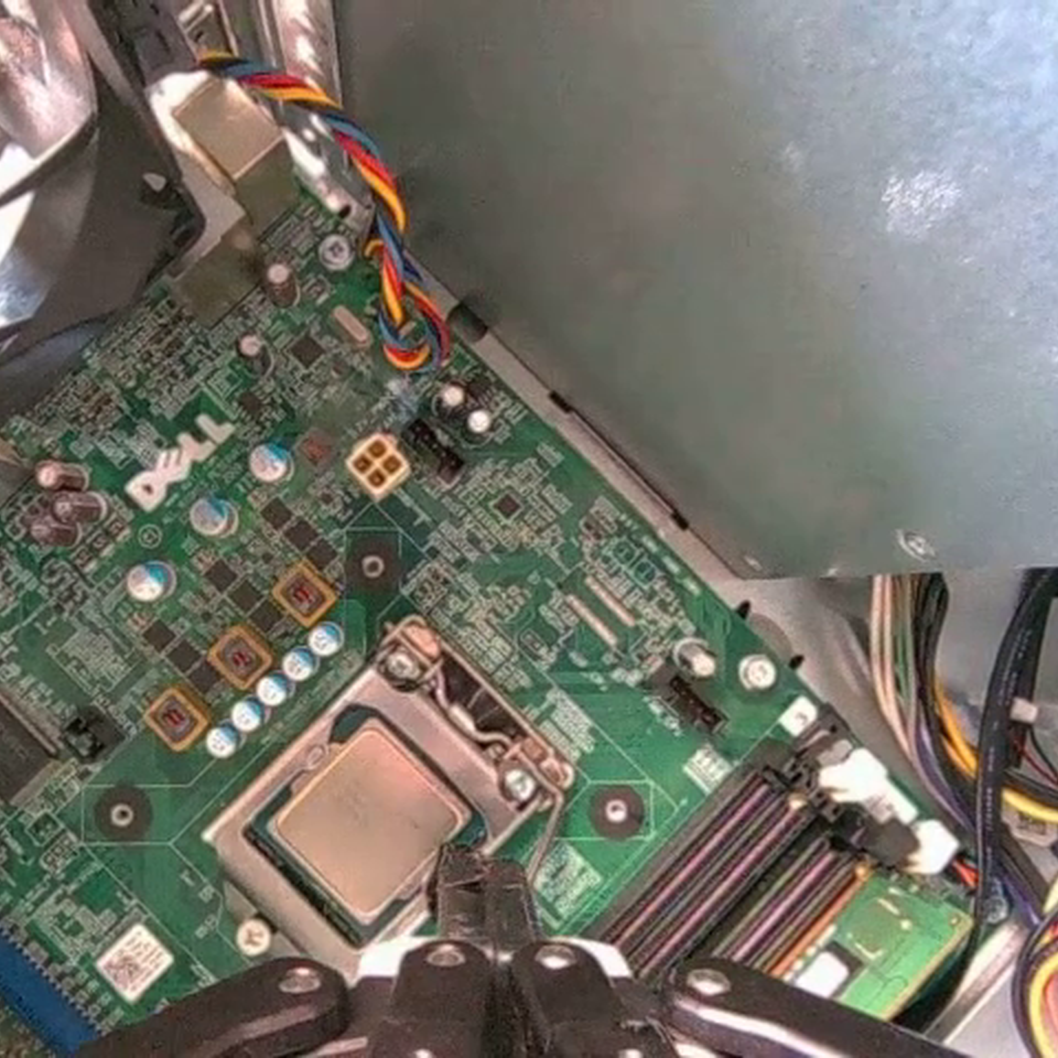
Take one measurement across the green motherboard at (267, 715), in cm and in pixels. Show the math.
Real size ≈ 16.2 cm
Endpoints: (27, 952), (557, 431)
Apparent size = √((557 − 27)² + (952 − 431)²) = 743 px
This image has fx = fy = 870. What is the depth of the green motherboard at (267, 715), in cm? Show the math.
Distance = focal length × real size ÷ apparent size = 870 × 16.2 ÷ 743 = 19.0 cm
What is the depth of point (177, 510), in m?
0.193
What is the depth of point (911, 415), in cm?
10.7
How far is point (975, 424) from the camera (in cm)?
9.9
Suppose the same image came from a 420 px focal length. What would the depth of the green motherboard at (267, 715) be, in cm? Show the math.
Distance = focal length × real size ÷ apparent size = 420 × 16.2 ÷ 743 = 9.2 cm
